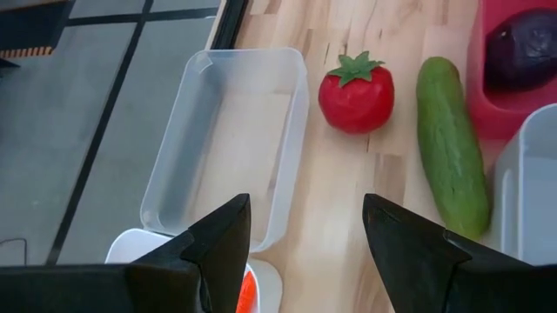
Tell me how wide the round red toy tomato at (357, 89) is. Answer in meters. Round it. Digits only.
0.06
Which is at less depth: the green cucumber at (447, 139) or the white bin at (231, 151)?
green cucumber
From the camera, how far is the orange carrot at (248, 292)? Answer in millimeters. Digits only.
255
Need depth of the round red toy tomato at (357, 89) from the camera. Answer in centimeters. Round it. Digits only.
23
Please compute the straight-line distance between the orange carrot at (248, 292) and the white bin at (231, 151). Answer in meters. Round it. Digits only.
0.15
